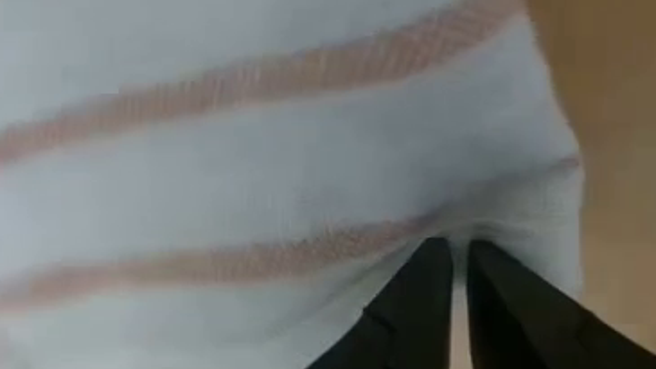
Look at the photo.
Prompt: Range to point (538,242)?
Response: It's about 10.9 cm away.

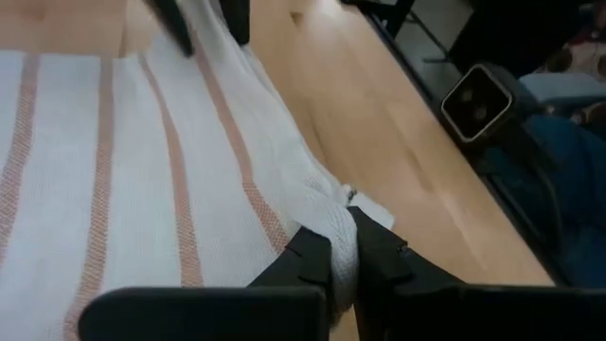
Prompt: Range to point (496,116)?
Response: It's about 20.8 cm away.

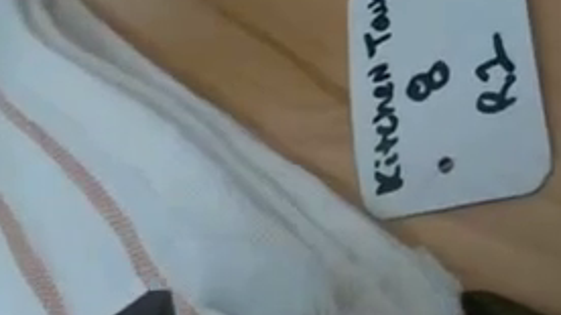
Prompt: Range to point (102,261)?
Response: It's about 15.6 cm away.

